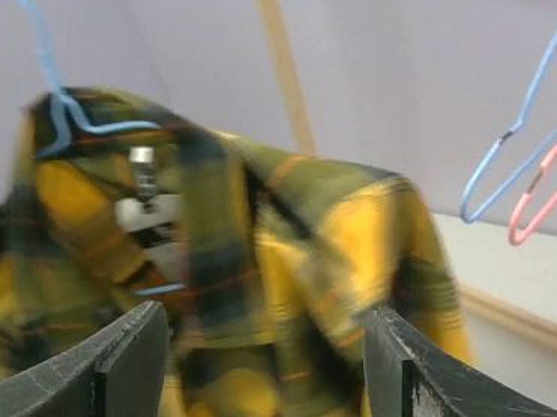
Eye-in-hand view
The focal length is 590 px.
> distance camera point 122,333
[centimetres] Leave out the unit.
11.8
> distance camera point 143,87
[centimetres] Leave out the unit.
107.3
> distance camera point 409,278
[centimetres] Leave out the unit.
32.2
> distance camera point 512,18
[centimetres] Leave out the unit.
69.1
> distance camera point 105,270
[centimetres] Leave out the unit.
39.4
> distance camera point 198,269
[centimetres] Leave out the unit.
34.8
